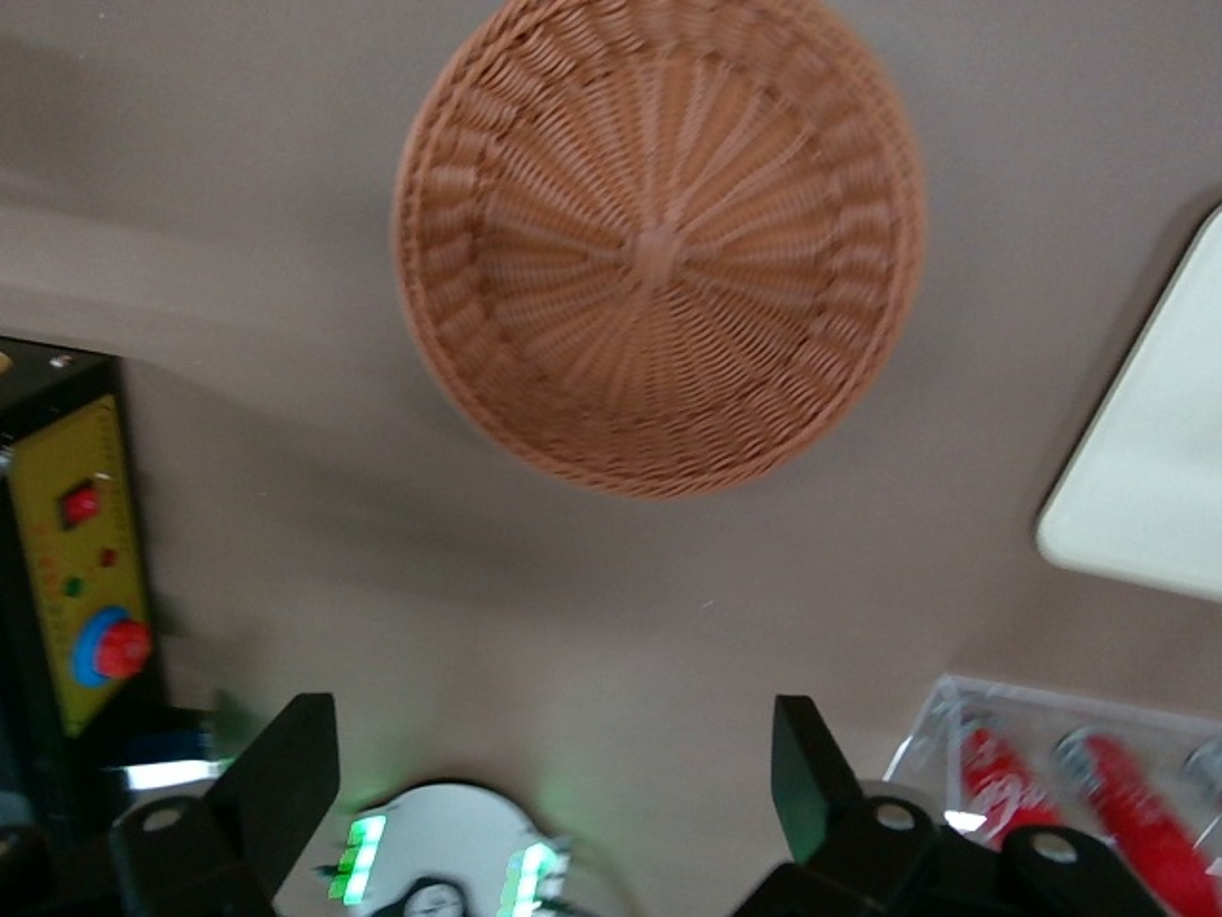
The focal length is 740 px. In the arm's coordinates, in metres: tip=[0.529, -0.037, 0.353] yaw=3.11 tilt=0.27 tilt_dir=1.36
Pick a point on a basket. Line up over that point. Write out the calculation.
Basket: at (659, 230)
Where the gripper would land: (620, 325)
Gap right in the image ≈ 0.023 m
Gap up in the image ≈ 0.059 m
Image right, in the arm's axes = (cos(yaw), sin(yaw)) = (cos(3.11), sin(3.11)) = (-1.000, 0.032)
Image up, in the arm's axes = (-sin(yaw), cos(yaw)) = (-0.032, -1.000)
Move = gap right · image right + gap up · image up = 0.023 · (-1.000, 0.032) + 0.059 · (-0.032, -1.000) = (-0.025, -0.058) m
Goal = tip + move = (0.529, -0.037) + (-0.025, -0.058) = (0.504, -0.095) m
Length of the move = √((-0.025)² + (-0.058)²) = 0.063 m
Lined up already (within 0.02 m)? 0.063 ≥ 0.02, so no
